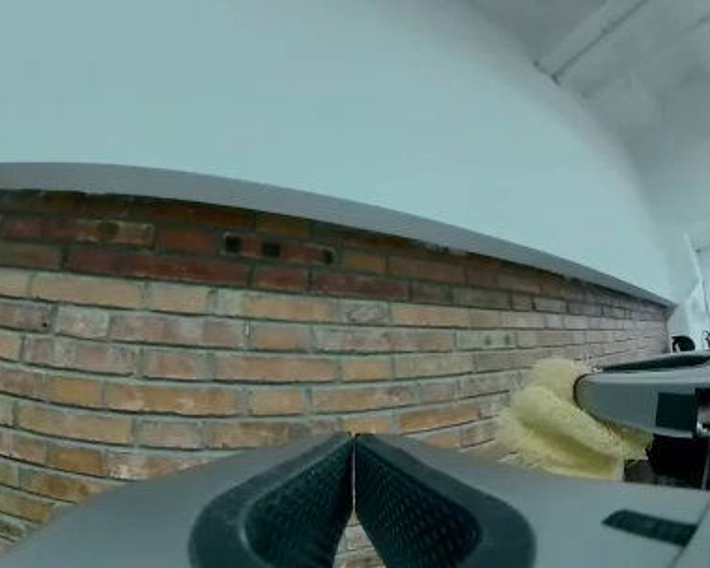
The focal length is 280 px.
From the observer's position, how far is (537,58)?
127.4cm

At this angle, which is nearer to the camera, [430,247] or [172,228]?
[172,228]

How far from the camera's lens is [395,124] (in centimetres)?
58.1

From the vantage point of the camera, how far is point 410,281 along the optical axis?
65.4cm

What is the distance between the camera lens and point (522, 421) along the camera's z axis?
0.17 meters

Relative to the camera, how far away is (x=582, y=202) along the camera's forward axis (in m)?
0.94

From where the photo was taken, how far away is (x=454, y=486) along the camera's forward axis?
0.06m

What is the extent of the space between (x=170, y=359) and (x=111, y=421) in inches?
5.90

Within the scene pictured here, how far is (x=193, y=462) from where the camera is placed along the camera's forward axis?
1.250 feet

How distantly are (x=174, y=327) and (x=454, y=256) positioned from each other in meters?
0.67

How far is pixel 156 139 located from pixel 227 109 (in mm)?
133

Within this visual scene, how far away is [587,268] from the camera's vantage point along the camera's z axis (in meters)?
0.82

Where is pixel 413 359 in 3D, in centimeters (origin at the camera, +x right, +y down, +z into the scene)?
(13.0, 16.7, 60.2)

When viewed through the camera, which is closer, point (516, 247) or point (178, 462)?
point (178, 462)

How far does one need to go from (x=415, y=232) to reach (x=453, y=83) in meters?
0.56

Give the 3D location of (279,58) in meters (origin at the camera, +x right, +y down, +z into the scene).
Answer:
(-0.159, -0.486, 0.506)

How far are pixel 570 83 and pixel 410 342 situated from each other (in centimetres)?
223.7

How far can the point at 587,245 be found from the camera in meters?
0.86

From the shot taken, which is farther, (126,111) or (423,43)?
(423,43)

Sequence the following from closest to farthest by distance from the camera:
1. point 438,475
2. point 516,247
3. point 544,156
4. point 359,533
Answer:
1. point 438,475
2. point 359,533
3. point 516,247
4. point 544,156

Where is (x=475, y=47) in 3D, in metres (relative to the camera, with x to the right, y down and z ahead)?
(0.514, -1.013, 0.958)

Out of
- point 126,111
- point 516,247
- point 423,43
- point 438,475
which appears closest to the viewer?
point 438,475

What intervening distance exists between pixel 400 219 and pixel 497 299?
424mm
